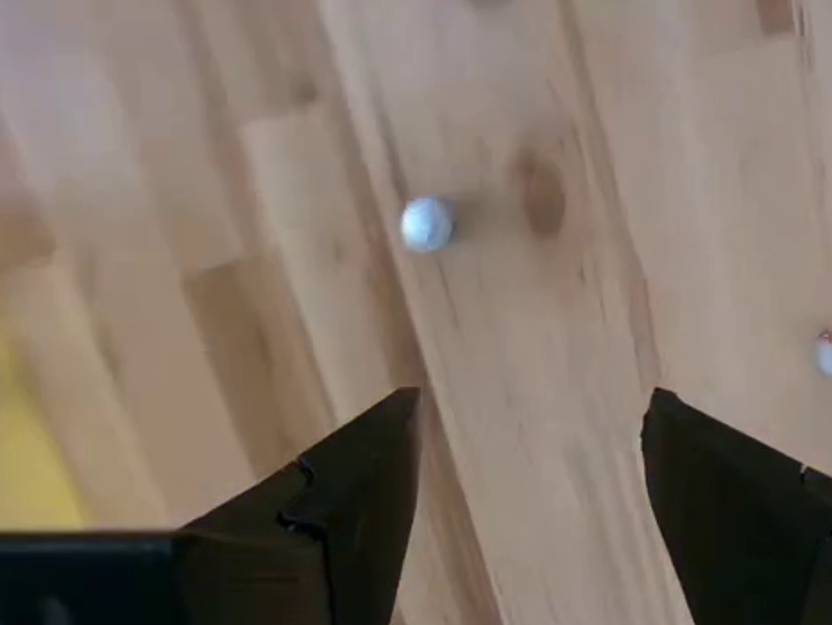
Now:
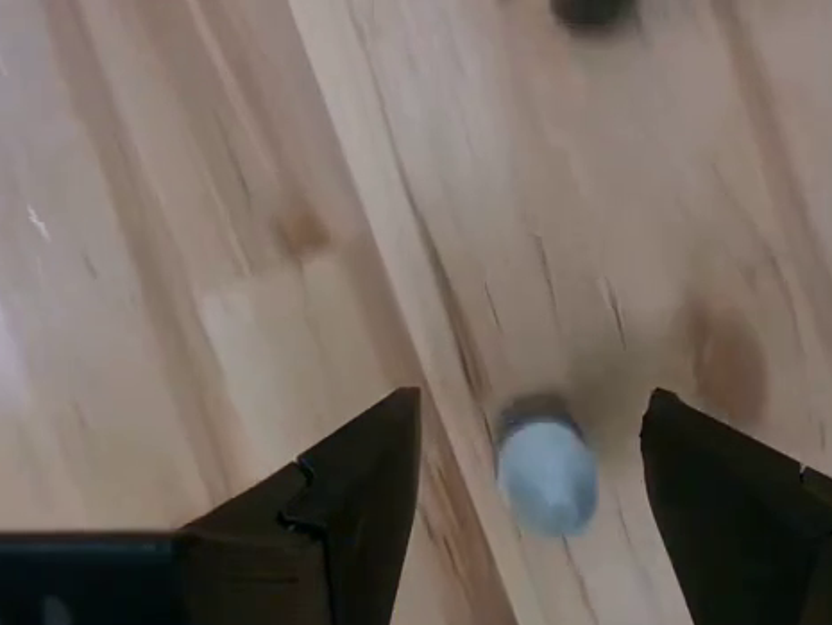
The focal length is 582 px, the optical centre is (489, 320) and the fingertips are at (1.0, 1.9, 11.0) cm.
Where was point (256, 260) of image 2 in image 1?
[276, 105]
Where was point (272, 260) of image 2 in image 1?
[285, 106]
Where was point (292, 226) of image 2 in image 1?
[298, 86]
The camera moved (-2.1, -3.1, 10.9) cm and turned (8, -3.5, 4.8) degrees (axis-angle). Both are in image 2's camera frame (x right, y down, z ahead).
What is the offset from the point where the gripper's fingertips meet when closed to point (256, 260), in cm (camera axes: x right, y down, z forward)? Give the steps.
Match in image 1: (276, 105)
Lens distortion: small
With the camera's turn undone = (276, 105) rotated by (-8, 3.5, -4.8) degrees = (310, 212)
Shift in x = 310 - 256 = 54 px
Pixels from centre = 310 - 489 = -179 px
Depth = (focal length * move right - pixels from centre * move ahead) / shift = (582 * (-2.1) - (-179) * 10.9) / 54 = (-1222.2 - (-1951.1)) / 54 = 728.9 / 54 = 13.5 cm
Right of the camera = (x - centre x) * depth / focal length = (256 - 489) * 13.5 / 582 = -5.4 cm
Down from the camera = (y - centre y) * depth / focal length = (260 - 320) * 13.5 / 582 = -1.4 cm
Offset = (right, down, depth) - fingertips = (-5.4, -1.4, 13.5) - (1.0, 1.9, 11.0) = (-6.4, -3.3, 2.5) cm
Between the fingers? no
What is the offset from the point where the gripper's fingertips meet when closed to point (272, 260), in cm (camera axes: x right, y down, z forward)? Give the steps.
Match in image 1: (285, 106)
Lens distortion: small
With the camera's turn undone = (285, 106) rotated by (-8, 3.5, -4.8) degrees = (318, 212)
Shift in y = 212 - 260 = -48 px
Pixels from centre = 212 - 320 = -108 px
Depth = (focal length * move down - pixels from centre * move ahead) / shift = (582 * (-3.1) - (-108) * 10.9) / (-48) = (-1804.2 - (-1177.2)) / (-48) = -627 / (-48) = 13.1 cm
Right of the camera = (x - centre x) * depth / focal length = (272 - 489) * 13.1 / 582 = -4.9 cm
Down from the camera = (y - centre y) * depth / focal length = (260 - 320) * 13.1 / 582 = -1.4 cm
Offset = (right, down, depth) - fingertips = (-4.9, -1.4, 13.1) - (1.0, 1.9, 11.0) = (-5.9, -3.3, 2.1) cm
Between the fingers? no
